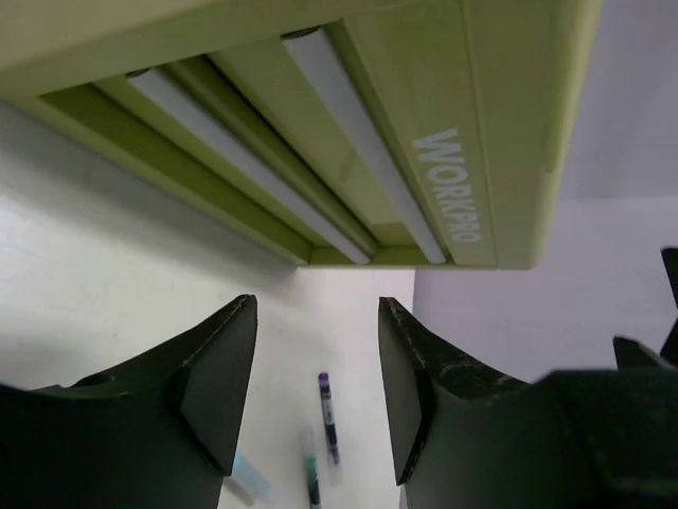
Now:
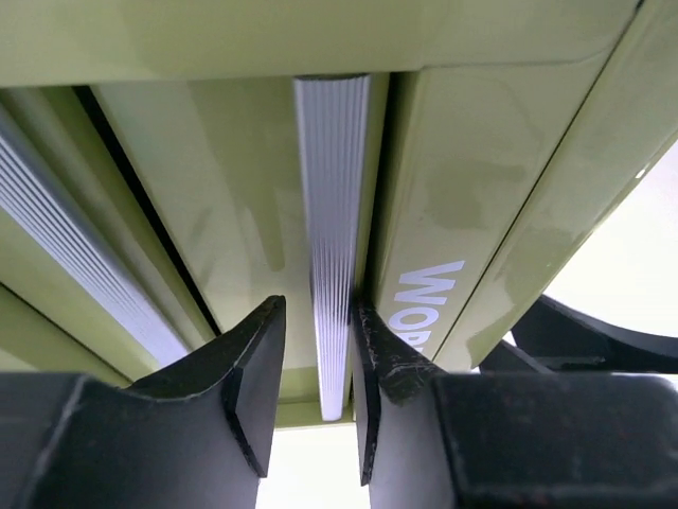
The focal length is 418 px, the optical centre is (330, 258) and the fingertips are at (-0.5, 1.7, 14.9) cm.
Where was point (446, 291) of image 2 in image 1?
[458, 152]
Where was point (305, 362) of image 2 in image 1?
[390, 218]
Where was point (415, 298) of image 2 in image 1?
[437, 158]
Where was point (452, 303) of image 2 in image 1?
[472, 162]
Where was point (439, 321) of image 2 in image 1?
[471, 177]
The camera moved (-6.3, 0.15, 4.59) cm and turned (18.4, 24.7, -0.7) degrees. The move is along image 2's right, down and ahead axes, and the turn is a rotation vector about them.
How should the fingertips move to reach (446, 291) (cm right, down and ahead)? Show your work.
Same point in image 1: (458, 152)
Lens distortion: small
Corrected for the turn = (458, 152) rotated by (-18.4, -24.7, 0.7) degrees = (272, 292)
Shift in x = 272 − 446 = -174 px
Pixels from centre = 272 − 330 = -58 px
Depth = (focal length × move right − pixels from centre × move ahead) / shift = (418 × (-6.3) − (-58) × 4.59) / (-174) = (-2633.4 − (-266.22)) / (-174) = -2367.18 / (-174) = 13.6 cm
Right of the camera = (x − centre x) × depth / focal length = (446 − 330) × 13.6 / 418 = 3.8 cm
Down from the camera = (y − centre y) × depth / focal length = (291 − 258) × 13.6 / 418 = 1.1 cm
Offset = (right, down, depth) − fingertips = (3.8, 1.1, 13.6) − (-0.5, 1.7, 14.9) = (4.3, -0.6, -1.3) cm
Between the fingers? maybe
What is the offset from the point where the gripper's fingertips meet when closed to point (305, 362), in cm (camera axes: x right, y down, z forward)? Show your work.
Same point in image 1: (390, 218)
Lens distortion: small
Corrected for the turn = (390, 218) rotated by (-18.4, -24.7, 0.7) degrees = (203, 357)
Shift in x = 203 − 305 = -102 px
Pixels from centre = 203 − 330 = -127 px
Depth = (focal length × move right − pixels from centre × move ahead) / shift = (418 × (-6.3) − (-127) × 4.59) / (-102) = (-2633.4 − (-582.93)) / (-102) = -2050.47 / (-102) = 20.1 cm
Right of the camera = (x − centre x) × depth / focal length = (305 − 330) × 20.1 / 418 = -1.2 cm
Down from the camera = (y − centre y) × depth / focal length = (362 − 258) × 20.1 / 418 = 5.0 cm
Offset = (right, down, depth) − fingertips = (-1.2, 5.0, 20.1) − (-0.5, 1.7, 14.9) = (-0.7, 3.3, 5.2) cm
Between the fingers? no
